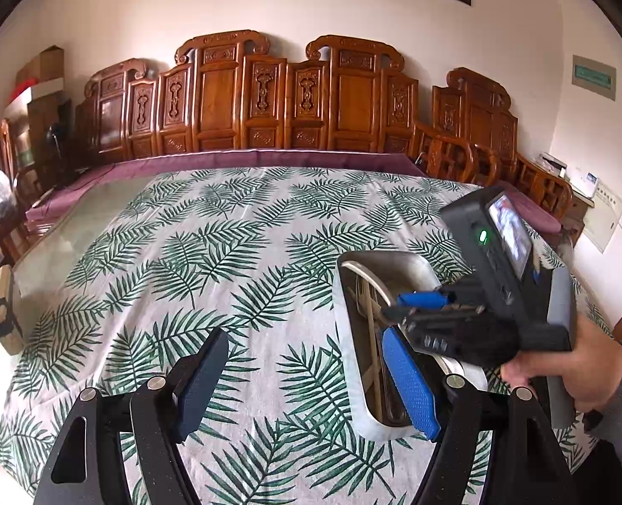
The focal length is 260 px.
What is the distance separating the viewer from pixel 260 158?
1.08 m

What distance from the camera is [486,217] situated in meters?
0.12

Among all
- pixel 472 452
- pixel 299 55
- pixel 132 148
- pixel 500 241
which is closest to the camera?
pixel 472 452

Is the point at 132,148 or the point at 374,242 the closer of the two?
the point at 374,242

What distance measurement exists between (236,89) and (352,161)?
71.0cm

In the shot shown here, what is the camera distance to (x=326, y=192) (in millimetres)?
573

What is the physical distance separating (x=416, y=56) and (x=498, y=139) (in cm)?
73.3

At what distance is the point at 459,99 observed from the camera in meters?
1.15

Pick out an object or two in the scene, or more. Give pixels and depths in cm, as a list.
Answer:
- metal tray (351, 356): 20.5 cm
- tablecloth (205, 271): 34.6 cm

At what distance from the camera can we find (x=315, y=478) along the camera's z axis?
15.5 centimetres

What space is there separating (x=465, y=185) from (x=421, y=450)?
2.653ft

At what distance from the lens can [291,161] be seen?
105.4cm

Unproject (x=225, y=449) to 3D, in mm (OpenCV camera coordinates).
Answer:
(-74, 170, 168)

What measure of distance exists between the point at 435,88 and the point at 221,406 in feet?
5.34

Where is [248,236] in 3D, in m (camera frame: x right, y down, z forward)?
(-0.102, -0.026, 0.417)

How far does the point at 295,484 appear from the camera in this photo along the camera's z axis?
5.87 inches

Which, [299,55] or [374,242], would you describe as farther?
[299,55]

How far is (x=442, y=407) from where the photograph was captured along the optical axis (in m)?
0.07
